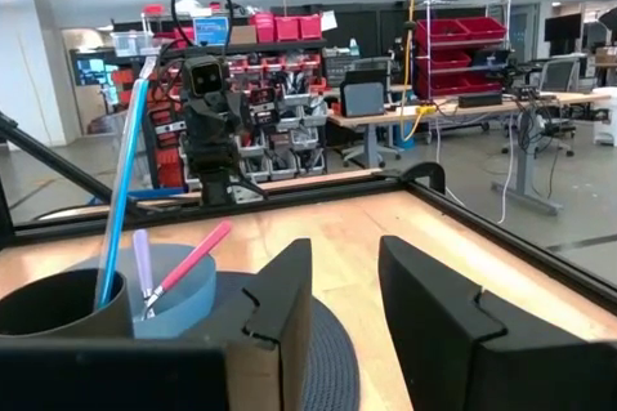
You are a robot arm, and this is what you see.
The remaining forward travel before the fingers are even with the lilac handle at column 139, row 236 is 32 cm.
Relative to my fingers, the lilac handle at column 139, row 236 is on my left.
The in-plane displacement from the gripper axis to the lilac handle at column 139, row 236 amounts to 20 cm to the left and 17 cm down.
